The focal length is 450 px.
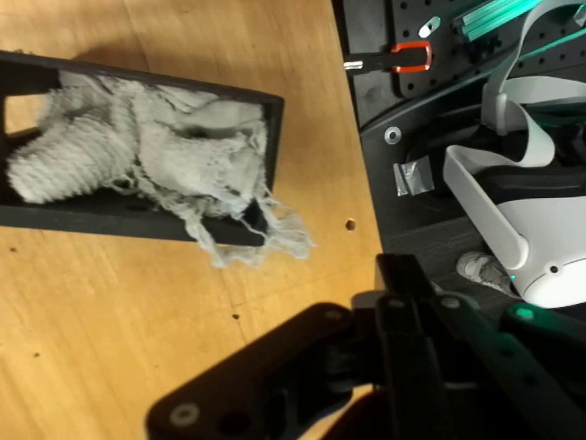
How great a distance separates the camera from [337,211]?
0.39 meters

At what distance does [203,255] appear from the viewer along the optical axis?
379 mm

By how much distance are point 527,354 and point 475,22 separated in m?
0.42

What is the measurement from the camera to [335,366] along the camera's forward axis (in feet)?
0.40

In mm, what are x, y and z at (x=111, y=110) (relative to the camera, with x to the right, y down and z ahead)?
(-98, -59, 250)

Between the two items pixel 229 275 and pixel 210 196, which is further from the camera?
pixel 229 275

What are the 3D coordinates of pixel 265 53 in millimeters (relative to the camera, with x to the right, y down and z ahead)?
(-21, -125, 340)

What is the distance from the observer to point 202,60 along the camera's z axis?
1.099 feet

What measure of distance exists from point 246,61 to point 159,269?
18.1 cm

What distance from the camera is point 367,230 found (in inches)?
15.56

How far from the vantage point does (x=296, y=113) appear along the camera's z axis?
1.169 ft

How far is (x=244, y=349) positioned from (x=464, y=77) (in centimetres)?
44.2

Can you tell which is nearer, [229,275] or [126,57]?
[126,57]

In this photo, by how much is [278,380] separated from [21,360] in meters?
0.37

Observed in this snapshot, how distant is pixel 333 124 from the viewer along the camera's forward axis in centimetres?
36.3

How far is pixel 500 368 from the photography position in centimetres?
9.0

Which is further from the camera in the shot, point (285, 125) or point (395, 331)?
point (285, 125)

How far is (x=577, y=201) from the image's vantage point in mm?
344

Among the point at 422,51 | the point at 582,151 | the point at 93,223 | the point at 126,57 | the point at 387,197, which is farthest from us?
the point at 387,197

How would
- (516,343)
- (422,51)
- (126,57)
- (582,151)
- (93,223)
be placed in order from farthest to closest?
(422,51)
(582,151)
(126,57)
(93,223)
(516,343)

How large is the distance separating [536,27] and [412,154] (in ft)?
0.58

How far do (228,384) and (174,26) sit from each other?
29.7 cm

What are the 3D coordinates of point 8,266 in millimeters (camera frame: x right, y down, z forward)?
(-218, 36, 359)
